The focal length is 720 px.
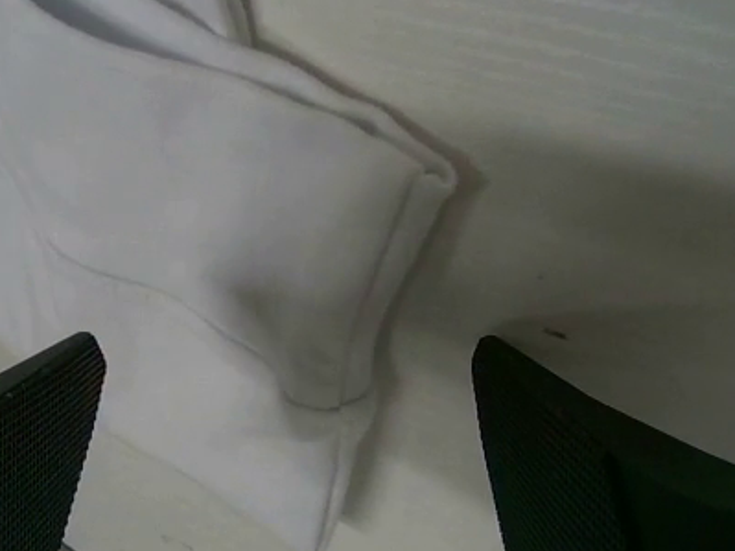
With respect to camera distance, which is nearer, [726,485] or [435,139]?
[726,485]

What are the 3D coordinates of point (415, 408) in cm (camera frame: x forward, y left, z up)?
(17.4, -1.1, -3.2)

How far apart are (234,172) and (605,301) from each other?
3.17 inches

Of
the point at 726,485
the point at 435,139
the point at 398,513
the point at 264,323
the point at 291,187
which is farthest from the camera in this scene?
the point at 398,513

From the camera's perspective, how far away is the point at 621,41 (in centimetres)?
10.4

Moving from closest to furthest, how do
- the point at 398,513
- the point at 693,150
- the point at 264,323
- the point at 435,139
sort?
the point at 693,150 < the point at 435,139 < the point at 264,323 < the point at 398,513

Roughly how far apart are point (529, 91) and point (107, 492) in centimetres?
29.5

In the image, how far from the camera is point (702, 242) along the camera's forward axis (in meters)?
0.114

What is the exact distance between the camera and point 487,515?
182 mm

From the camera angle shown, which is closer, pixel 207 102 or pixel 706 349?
pixel 706 349

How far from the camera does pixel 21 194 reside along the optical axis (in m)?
0.216

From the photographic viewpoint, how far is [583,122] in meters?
0.114

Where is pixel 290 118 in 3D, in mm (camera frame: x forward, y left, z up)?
(142, 15, 31)

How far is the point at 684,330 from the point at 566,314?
0.066ft

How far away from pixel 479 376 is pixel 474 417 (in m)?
0.021

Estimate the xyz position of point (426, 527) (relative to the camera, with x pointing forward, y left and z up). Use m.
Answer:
(0.200, -0.016, -0.069)

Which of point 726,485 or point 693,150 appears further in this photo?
point 693,150

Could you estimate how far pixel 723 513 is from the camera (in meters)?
0.064

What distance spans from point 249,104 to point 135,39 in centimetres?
3.2

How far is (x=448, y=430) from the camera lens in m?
0.172

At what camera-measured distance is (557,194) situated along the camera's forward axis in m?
0.123

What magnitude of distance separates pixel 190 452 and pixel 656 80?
173 millimetres

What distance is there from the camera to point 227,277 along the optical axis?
0.576 feet
